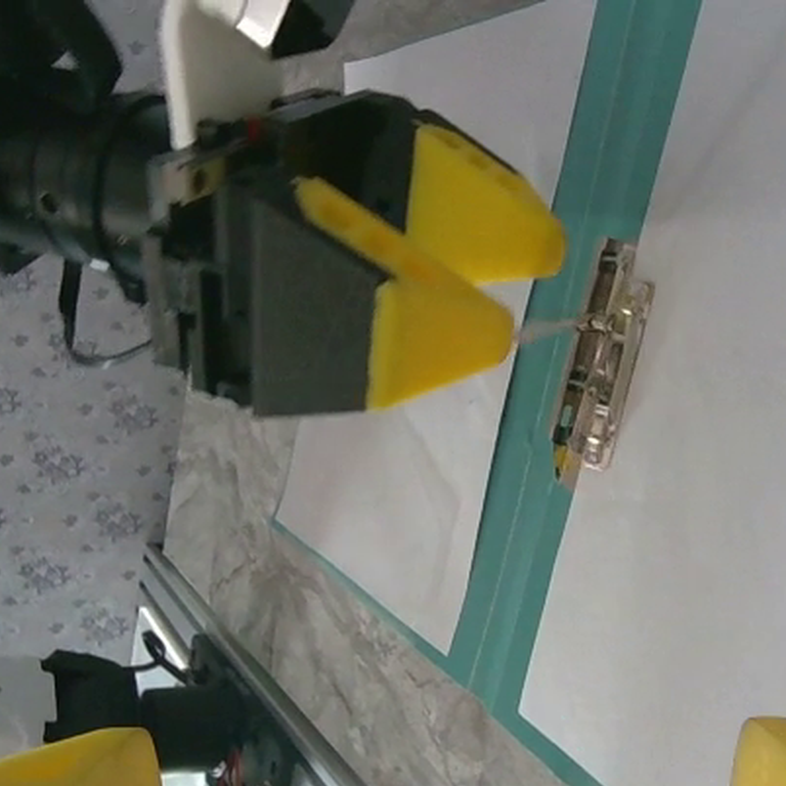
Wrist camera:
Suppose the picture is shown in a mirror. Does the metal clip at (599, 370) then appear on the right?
no

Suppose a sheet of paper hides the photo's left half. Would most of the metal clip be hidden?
no

